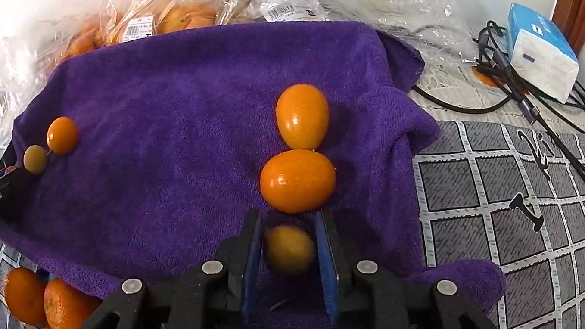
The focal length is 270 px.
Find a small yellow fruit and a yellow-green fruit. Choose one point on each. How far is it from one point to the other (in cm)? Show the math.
Small yellow fruit: pixel (303, 116), depth ~ 14.2 cm
Yellow-green fruit: pixel (290, 250), depth ~ 10.0 cm
Offset in the image plane ~ 5.9 cm
Depth offset = 14.2 - 10.0 = 4.2 cm
Total distance = sqrt(offset in the image plane**2 + depth offset**2) = sqrt(5.9**2 + 4.2**2) = 7.2 cm
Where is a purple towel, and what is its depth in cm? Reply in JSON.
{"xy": [173, 116], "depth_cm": 18.3}
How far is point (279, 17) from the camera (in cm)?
21.5
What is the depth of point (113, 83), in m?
0.218
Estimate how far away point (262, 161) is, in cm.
15.2
